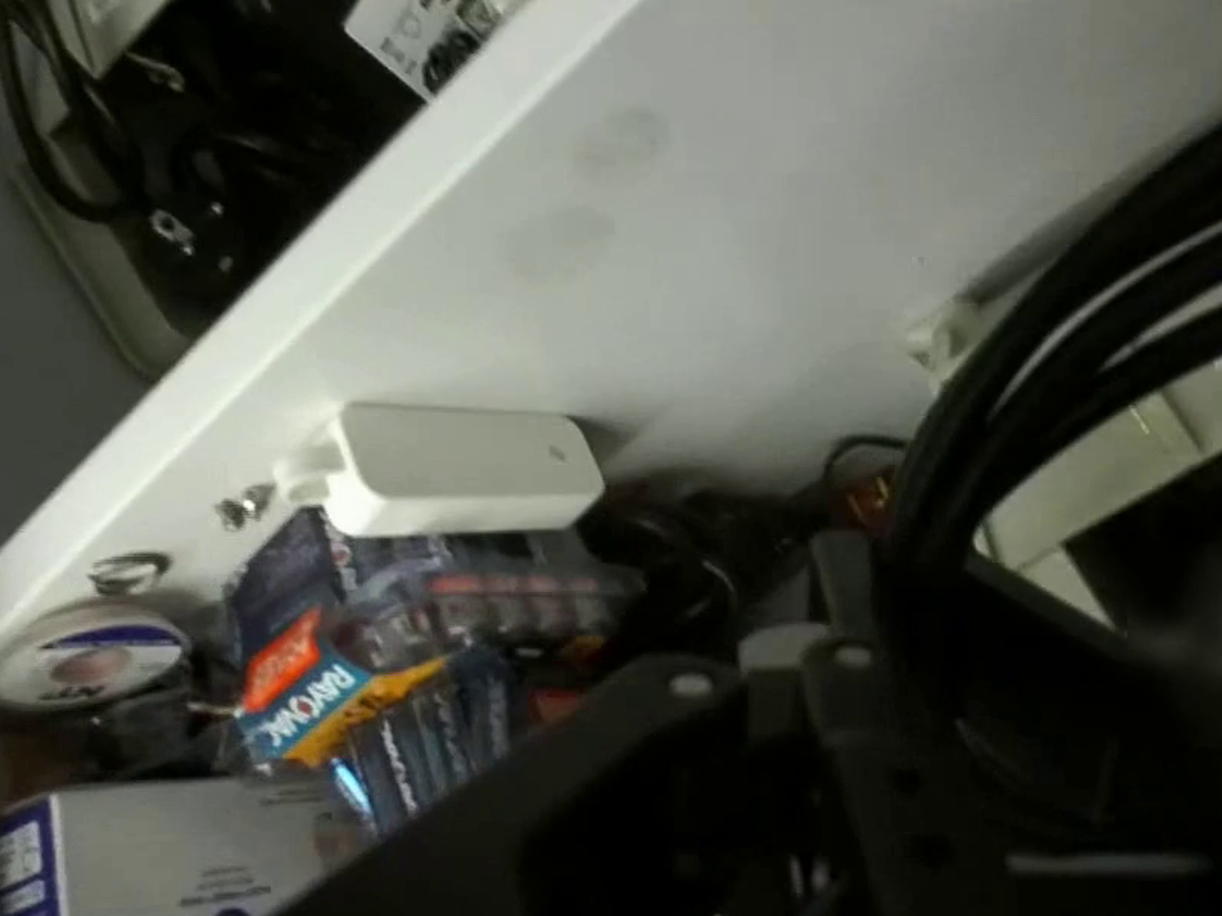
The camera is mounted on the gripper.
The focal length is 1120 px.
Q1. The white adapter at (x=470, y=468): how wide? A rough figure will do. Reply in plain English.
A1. About 3 cm.

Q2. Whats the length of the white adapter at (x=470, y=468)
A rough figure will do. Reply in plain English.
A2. About 8 cm.

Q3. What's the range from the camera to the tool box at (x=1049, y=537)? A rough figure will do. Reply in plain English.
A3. About 27 cm from the camera.

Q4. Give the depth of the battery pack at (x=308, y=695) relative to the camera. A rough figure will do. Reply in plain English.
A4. It's 26 cm away.

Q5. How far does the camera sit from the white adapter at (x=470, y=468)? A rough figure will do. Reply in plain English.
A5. Looks like 27 cm.

